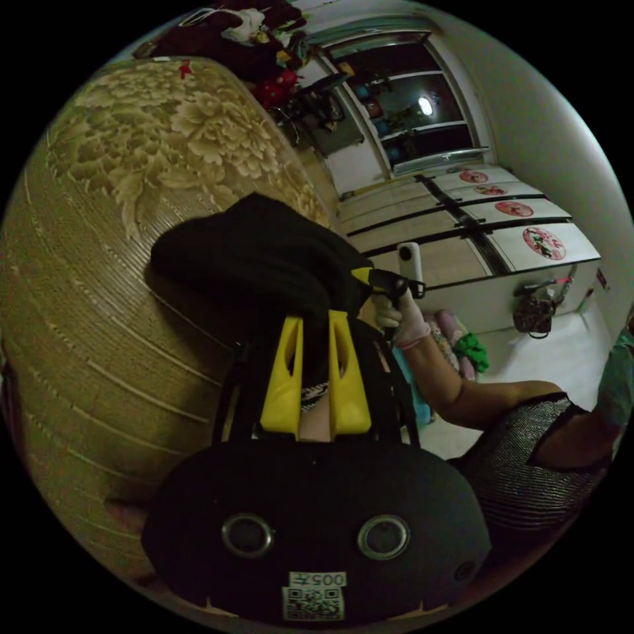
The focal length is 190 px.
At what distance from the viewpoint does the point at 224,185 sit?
0.390 meters

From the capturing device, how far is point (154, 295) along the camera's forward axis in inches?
9.73

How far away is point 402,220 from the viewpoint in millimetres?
2396

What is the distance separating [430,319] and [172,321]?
2073 millimetres

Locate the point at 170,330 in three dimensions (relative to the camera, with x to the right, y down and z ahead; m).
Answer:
(-0.262, 0.011, 0.267)

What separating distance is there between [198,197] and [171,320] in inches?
11.70

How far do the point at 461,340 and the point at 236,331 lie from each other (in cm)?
188.7

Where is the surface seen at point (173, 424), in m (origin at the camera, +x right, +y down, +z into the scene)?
(-0.257, 0.176, 0.239)

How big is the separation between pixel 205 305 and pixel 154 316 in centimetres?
10.3

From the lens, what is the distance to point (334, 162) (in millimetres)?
3382

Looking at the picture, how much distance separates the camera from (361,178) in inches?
142.07

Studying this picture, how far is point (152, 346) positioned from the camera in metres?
0.235

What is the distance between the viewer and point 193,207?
1.038ft

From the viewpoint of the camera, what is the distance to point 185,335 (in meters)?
0.290

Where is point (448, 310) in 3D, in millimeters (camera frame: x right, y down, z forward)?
(1406, -155, 1763)

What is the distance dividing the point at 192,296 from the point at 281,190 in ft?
1.930

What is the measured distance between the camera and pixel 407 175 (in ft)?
10.910
